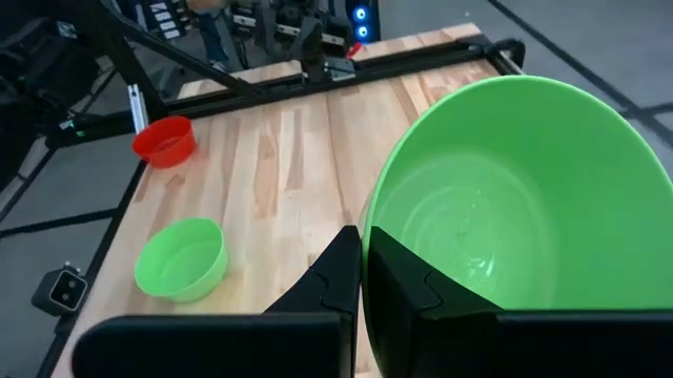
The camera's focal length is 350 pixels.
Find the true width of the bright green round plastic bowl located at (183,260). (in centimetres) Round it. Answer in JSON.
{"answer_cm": 12}
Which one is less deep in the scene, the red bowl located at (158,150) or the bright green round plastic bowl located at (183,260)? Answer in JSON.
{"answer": "bright green round plastic bowl"}
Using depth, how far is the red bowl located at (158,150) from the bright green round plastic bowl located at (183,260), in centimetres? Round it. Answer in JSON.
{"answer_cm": 31}
